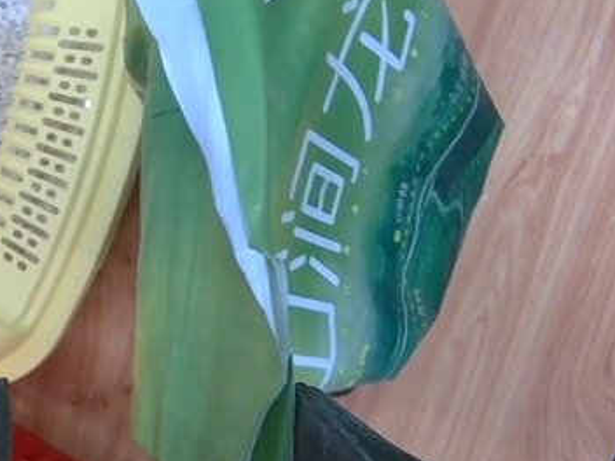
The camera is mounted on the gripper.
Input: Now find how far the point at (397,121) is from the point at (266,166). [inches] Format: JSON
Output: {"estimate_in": 5.4}
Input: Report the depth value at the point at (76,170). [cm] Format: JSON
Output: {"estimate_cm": 35.3}
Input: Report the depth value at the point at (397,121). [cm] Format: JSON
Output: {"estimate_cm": 28.0}
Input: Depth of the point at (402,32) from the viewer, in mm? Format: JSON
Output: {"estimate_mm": 263}
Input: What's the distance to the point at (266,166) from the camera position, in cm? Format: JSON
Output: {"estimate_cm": 15.0}
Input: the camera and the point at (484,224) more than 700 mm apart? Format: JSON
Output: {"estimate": false}
